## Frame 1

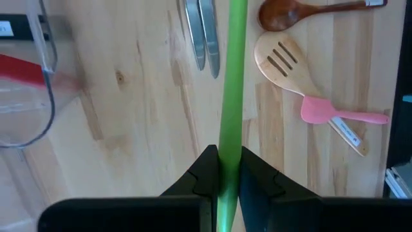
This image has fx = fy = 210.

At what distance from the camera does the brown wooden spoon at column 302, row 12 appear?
275 millimeters
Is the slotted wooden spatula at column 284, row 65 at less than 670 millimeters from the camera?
Yep
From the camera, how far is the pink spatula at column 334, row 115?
327 millimeters
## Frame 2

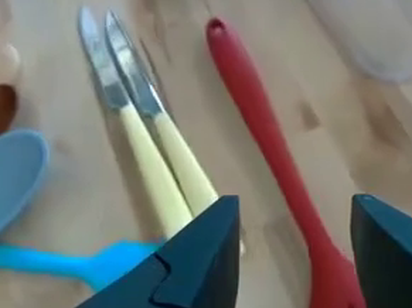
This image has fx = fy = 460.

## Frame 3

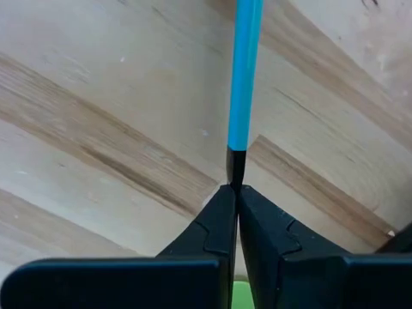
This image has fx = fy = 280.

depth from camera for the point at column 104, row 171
123 millimeters
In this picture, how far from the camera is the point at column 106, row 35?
99 millimeters
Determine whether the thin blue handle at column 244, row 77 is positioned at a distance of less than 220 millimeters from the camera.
Yep
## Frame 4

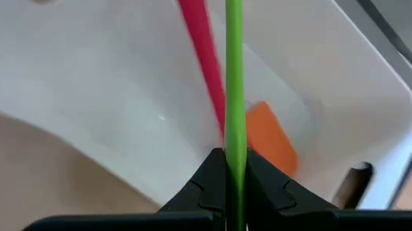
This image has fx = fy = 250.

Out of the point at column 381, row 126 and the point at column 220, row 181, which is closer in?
The point at column 220, row 181
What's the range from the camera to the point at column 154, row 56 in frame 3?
102 millimeters
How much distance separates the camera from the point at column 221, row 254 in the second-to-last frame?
59 millimeters
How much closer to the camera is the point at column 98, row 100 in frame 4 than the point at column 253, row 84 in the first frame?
122 millimeters
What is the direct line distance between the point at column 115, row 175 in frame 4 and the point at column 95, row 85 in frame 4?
62 millimeters
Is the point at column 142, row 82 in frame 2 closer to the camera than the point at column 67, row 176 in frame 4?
Nope
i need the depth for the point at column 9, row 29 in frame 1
189 millimeters
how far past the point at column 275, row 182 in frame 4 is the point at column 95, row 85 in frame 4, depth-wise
95 millimeters
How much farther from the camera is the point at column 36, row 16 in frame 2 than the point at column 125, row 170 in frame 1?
107 millimeters
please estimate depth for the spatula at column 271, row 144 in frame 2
286 millimeters
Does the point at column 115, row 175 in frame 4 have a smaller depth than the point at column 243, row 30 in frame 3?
Nope
